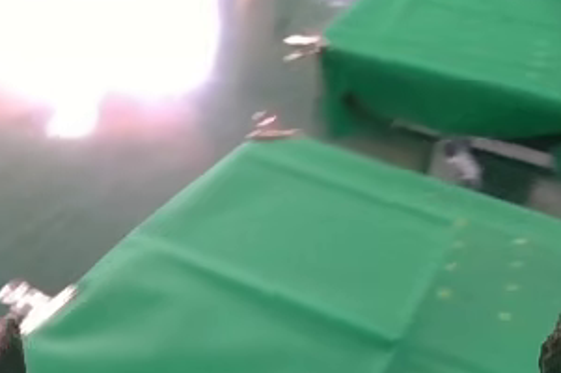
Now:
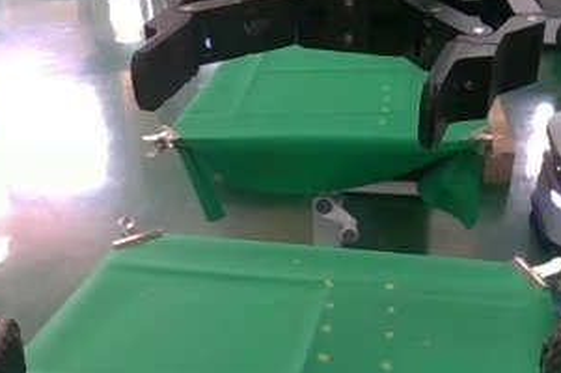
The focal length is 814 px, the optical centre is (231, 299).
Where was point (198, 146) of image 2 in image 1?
[344, 59]
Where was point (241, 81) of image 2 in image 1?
[394, 4]
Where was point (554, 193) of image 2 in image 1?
out of view
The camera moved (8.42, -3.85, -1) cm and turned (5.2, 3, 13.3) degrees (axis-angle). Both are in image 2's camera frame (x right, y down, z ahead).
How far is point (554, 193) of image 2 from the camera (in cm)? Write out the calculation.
In image 1: out of view, so can't triangulate
Depth ≈ 213.6 cm
